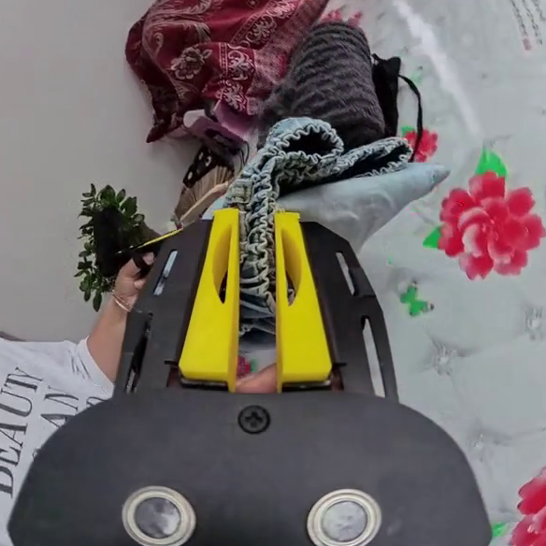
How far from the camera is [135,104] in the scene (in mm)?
1024

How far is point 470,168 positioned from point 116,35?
1.622 metres

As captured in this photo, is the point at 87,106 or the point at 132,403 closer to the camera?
the point at 132,403

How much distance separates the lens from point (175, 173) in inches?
49.35

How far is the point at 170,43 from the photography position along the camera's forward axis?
71.1 cm

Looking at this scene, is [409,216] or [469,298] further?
[409,216]

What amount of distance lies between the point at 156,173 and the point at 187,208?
0.367 meters

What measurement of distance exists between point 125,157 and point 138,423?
1388mm

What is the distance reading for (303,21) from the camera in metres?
0.756

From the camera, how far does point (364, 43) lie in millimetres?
393

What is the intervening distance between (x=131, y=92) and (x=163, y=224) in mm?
735

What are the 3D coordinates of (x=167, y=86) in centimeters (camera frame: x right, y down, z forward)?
(-51.9, -91.0, 100.9)

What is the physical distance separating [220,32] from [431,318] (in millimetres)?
1110

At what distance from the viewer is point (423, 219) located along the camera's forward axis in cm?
37.4

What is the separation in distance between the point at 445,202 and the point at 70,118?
1.459 m

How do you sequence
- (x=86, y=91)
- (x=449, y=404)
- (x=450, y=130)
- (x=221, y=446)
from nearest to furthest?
(x=221, y=446)
(x=449, y=404)
(x=450, y=130)
(x=86, y=91)

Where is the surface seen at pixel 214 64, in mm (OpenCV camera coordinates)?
(-207, -765, 753)

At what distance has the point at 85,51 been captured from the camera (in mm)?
769

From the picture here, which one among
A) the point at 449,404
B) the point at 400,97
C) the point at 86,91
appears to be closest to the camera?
the point at 449,404

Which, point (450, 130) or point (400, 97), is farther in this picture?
point (400, 97)

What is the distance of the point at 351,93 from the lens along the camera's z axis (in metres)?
0.373

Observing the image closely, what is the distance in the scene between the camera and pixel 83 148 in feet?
3.086

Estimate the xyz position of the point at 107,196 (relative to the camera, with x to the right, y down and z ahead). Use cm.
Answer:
(-54.0, -23.0, 72.3)
